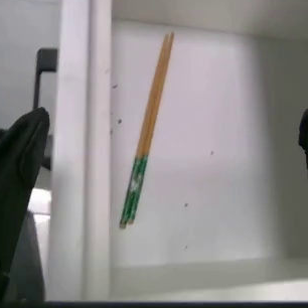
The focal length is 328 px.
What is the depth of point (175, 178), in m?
0.353
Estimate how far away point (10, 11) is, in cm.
76.9
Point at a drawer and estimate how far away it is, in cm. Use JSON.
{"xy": [84, 97], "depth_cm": 19.5}
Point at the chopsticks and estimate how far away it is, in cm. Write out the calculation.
Pixel: (147, 132)
Opposite edges: (125, 228), (169, 33)
Span in pixels = √((169 - 125)² + (228 - 33)²) = 200 px
Actual span ≈ 23.2 cm
Depth = focal length × actual span / span in pixels = 328 × 23.2 / 200 = 38.0 cm
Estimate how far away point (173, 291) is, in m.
0.217
